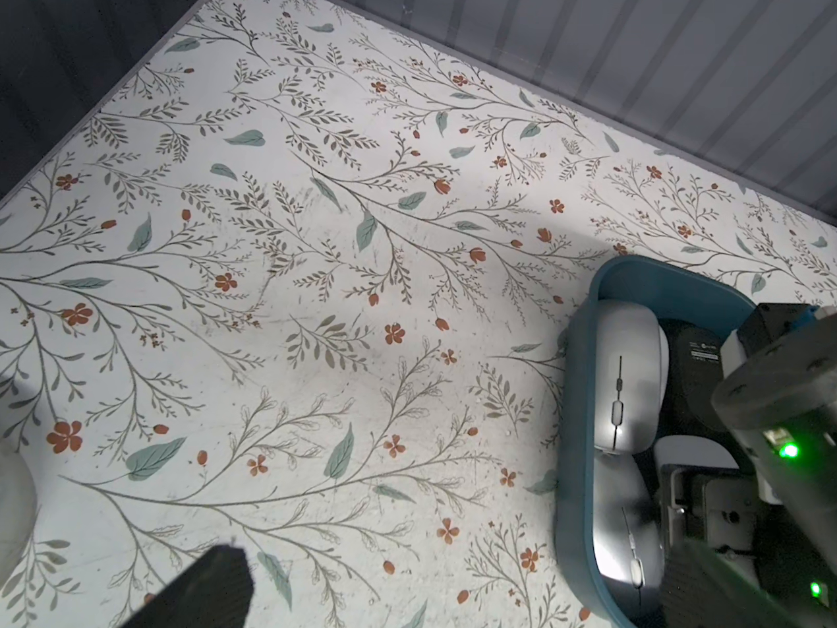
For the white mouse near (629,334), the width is 5.0 centimetres.
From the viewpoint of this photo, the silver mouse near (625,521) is 29.3 centimetres away.
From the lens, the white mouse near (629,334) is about 32.4 centimetres away.
